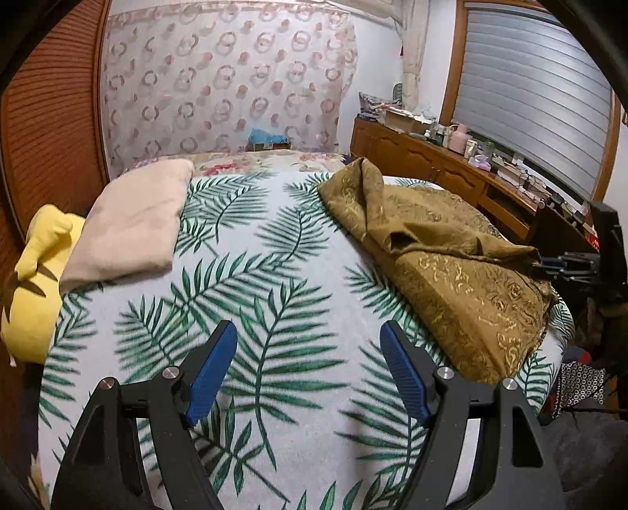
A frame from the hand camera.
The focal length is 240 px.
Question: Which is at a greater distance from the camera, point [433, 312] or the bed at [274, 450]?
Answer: point [433, 312]

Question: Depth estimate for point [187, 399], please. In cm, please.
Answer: 6.2

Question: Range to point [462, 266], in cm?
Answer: 20.6

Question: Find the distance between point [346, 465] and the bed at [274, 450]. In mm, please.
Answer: 41

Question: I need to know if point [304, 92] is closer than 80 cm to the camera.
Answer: no

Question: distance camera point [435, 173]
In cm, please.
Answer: 142.0

